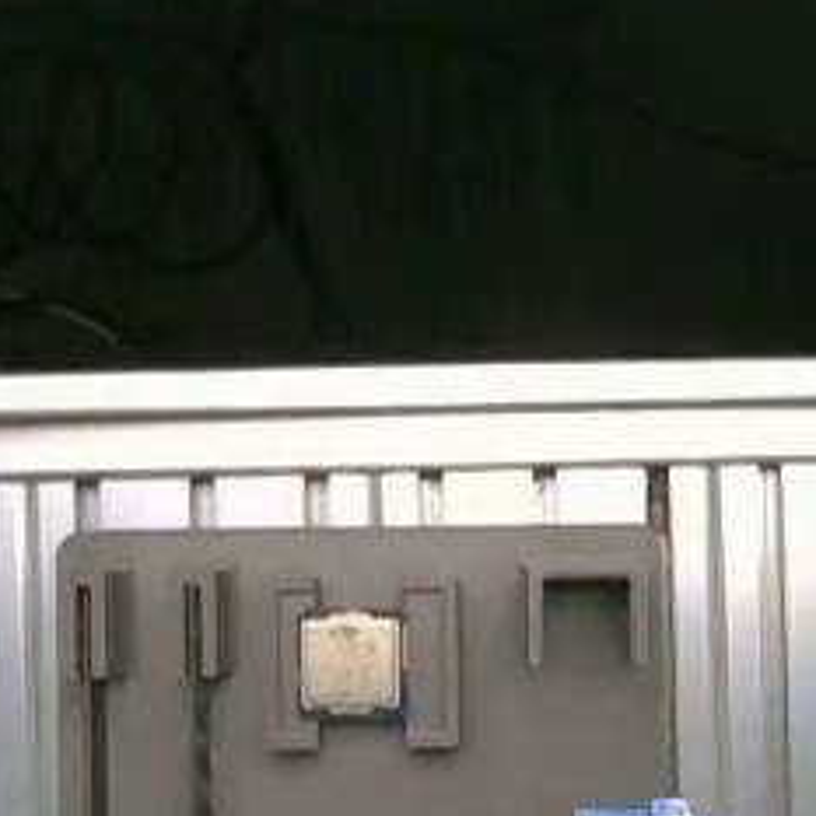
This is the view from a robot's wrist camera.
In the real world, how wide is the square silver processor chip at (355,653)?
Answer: 0.034 meters.
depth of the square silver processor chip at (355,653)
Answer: 0.466 meters.
